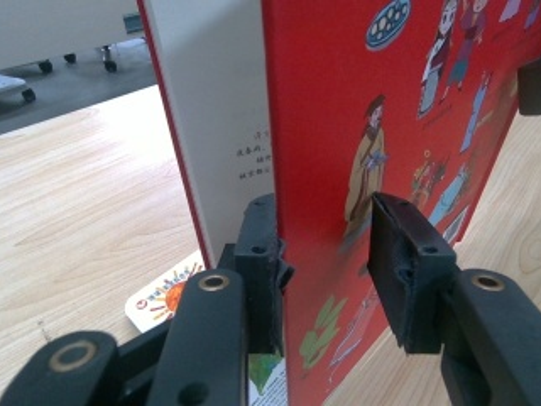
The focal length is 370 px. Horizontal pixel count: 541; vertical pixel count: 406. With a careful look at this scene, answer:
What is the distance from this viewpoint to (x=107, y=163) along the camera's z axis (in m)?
0.364

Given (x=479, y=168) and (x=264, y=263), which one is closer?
(x=264, y=263)

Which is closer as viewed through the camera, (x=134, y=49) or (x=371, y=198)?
(x=371, y=198)

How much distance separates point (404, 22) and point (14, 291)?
11.22 inches

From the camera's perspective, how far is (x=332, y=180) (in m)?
0.079

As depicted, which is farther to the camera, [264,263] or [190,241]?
[190,241]

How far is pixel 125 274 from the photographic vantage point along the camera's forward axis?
0.262 meters

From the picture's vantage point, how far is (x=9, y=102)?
68.34 inches

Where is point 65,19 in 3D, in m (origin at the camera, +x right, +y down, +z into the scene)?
(-0.706, -0.632, 1.293)

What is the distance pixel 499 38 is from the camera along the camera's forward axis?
125 millimetres

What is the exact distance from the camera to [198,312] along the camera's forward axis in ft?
0.201

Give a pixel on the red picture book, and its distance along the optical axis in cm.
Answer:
[371, 127], 8.0 cm

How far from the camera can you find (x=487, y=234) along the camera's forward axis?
284 mm

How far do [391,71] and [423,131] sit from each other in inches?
1.27

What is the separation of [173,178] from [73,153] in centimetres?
11.6

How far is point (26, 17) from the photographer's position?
48.12 inches

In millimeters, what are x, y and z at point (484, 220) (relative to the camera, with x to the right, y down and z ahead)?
(178, 15, 295)

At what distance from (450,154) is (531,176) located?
0.859 ft
